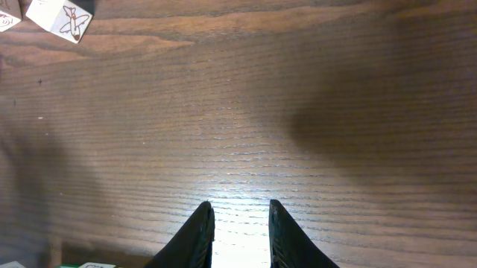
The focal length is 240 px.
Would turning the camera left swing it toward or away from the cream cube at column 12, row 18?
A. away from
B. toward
B

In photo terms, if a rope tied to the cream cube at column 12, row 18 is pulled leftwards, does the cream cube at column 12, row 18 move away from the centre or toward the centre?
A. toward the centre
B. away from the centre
B

